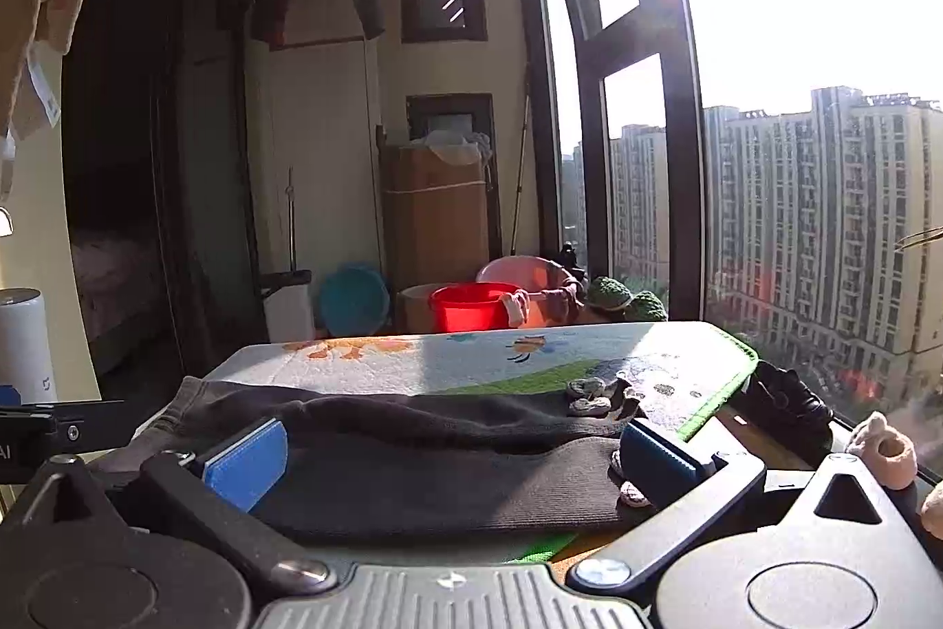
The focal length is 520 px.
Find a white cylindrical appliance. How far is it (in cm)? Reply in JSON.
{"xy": [25, 367], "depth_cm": 42.4}
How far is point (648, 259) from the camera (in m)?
1.65
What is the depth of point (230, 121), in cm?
225.5
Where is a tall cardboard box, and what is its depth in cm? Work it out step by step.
Position in the image: (433, 190)
Opposite edges: (383, 218), (486, 212)
Span in pixels = √((486 - 383)² + (218 - 212)²) = 103 px
Real span ≈ 47.9 cm
Depth = focal length × real span / span in pixels = 520 × 47.9 / 103 = 241.8 cm
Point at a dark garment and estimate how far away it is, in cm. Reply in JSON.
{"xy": [380, 467], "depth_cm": 34.5}
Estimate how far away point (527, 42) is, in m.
2.41
